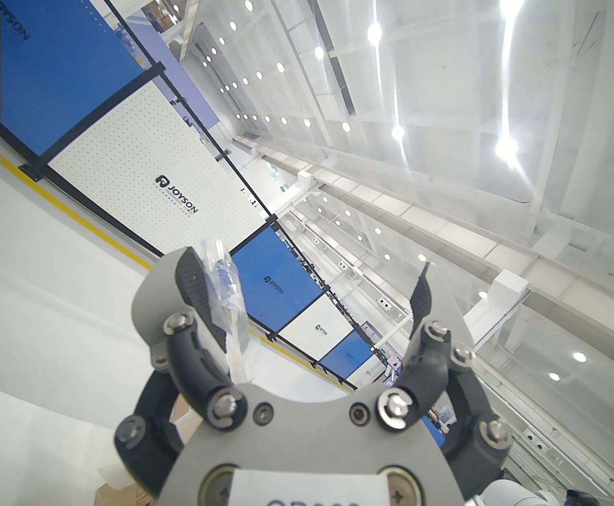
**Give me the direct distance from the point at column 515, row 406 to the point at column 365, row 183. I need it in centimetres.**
About 1250.0cm.

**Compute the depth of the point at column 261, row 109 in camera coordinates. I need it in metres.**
About 15.037m.

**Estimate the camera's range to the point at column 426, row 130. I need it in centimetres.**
About 812.9cm.

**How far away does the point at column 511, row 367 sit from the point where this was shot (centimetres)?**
About 1021.0cm.

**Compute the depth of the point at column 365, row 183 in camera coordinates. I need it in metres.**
About 12.417m.

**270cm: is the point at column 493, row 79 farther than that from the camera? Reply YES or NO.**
YES.

